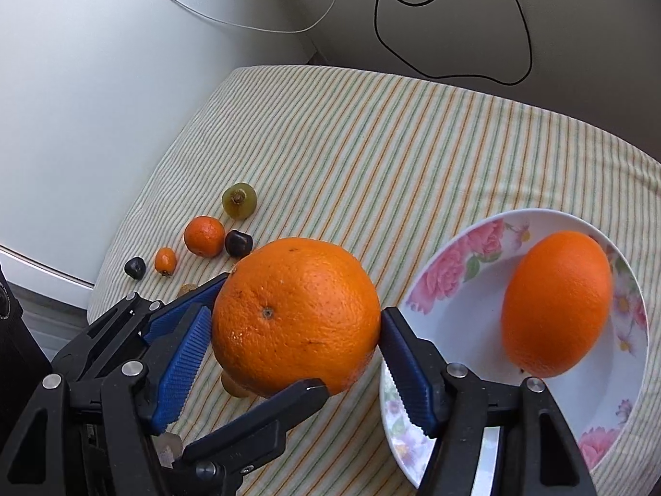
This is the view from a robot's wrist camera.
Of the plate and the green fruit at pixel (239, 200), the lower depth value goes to the plate.
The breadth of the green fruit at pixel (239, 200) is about thirty-three millimetres.
